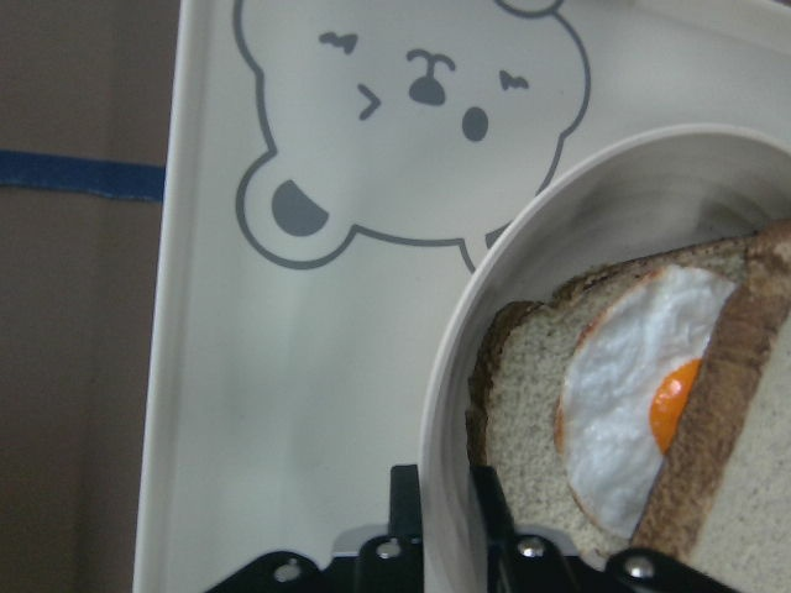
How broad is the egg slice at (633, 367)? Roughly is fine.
0.04 m.
